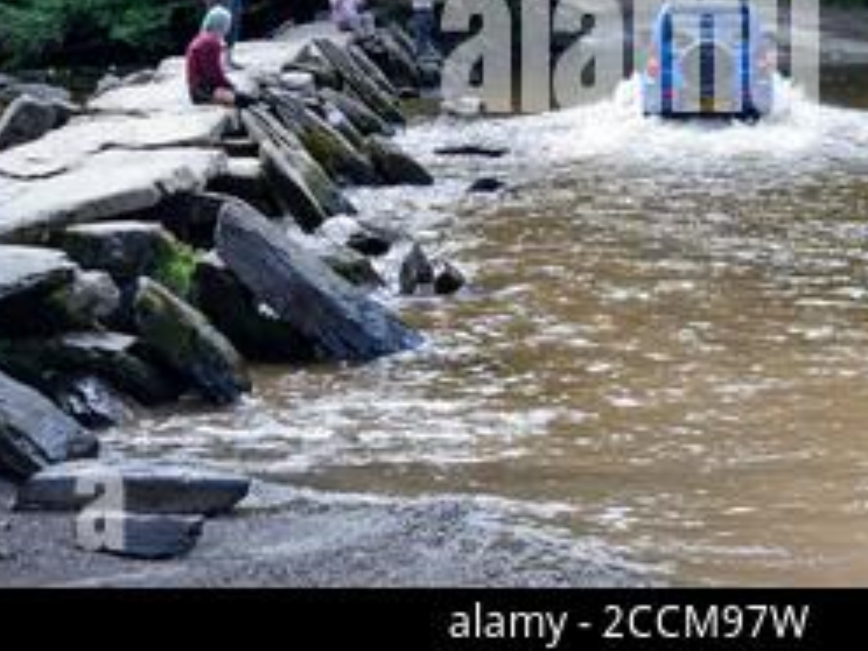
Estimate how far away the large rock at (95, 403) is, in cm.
1078.1
